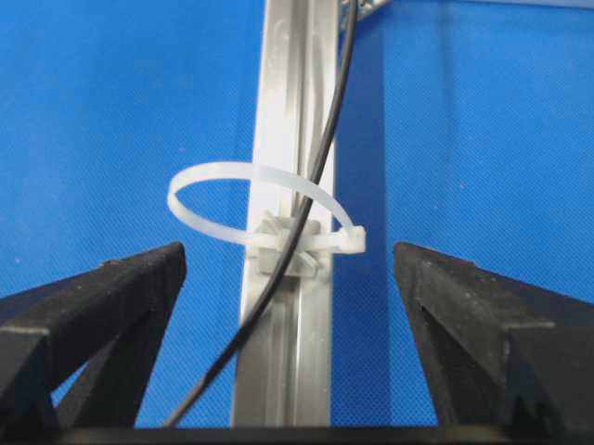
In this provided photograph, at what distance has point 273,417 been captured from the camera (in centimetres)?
17.7

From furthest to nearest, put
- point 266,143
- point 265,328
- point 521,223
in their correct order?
1. point 521,223
2. point 266,143
3. point 265,328

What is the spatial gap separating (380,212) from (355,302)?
0.038 meters

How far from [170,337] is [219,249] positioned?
1.46 inches

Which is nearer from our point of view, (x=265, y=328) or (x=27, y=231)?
(x=265, y=328)

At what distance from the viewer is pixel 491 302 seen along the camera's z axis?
0.353ft

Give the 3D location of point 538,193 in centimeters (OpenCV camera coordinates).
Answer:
(9.8, -1.5, 24.1)

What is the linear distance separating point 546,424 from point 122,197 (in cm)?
18.7

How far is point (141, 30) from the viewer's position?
0.885 feet

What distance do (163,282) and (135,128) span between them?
0.411 ft

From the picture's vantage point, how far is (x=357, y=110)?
254mm

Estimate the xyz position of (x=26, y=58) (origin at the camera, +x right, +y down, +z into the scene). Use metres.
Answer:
(-0.116, -0.075, 0.261)

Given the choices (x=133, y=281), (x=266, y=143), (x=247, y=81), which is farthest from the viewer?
(x=247, y=81)

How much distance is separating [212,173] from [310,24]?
111mm

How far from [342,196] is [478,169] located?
0.189 feet

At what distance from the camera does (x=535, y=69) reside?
10.50 inches

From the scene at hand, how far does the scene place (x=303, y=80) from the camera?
22.7 centimetres

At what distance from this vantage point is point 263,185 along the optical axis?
20.5cm

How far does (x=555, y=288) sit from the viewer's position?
8.83 inches

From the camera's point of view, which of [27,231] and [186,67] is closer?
[27,231]

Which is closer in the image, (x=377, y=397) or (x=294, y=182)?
(x=294, y=182)

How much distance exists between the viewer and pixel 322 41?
23.3 cm

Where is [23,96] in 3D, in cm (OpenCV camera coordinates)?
(-11.3, -5.6, 25.3)
